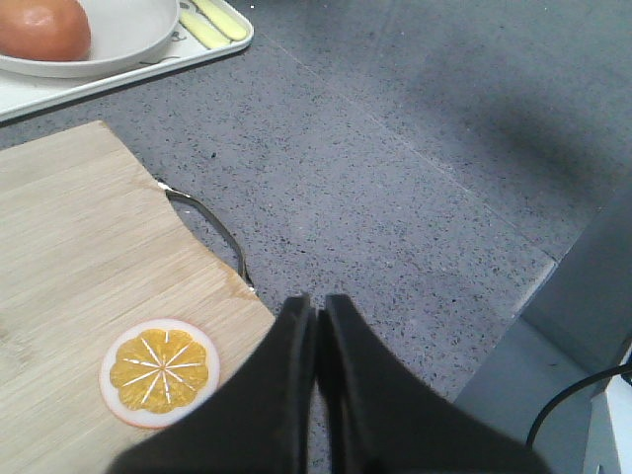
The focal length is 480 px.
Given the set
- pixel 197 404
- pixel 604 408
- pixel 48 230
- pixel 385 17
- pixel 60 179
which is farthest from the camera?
pixel 385 17

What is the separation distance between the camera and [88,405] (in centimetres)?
23.6

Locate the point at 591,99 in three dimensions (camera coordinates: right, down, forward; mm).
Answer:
(322, -136, 573)

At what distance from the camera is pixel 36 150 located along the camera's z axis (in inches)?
12.89

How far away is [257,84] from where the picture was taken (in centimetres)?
45.3

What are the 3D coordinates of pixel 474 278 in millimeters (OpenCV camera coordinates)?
(117, 47, 360)

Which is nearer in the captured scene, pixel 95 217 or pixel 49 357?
pixel 49 357

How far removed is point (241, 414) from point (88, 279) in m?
0.24

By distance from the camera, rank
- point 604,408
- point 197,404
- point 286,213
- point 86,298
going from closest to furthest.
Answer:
1. point 197,404
2. point 86,298
3. point 286,213
4. point 604,408

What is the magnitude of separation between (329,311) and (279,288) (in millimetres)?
210

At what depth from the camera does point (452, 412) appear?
0.07 metres

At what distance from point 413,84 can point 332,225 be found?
22.7 cm

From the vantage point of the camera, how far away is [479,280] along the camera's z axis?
35.9 cm

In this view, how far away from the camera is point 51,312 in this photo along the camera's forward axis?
26.1cm

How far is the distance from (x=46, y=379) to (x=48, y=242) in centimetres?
8.4

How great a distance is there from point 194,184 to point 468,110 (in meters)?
0.30

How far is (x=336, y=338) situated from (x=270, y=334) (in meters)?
0.01

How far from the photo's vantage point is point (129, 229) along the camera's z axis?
0.30 metres

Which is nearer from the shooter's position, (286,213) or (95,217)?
(95,217)

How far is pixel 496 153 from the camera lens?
18.31 inches

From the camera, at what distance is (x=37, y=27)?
0.35 metres

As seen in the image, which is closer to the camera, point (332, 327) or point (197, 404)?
point (332, 327)

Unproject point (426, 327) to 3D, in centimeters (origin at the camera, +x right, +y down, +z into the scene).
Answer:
(7.3, 7.5, 32.4)
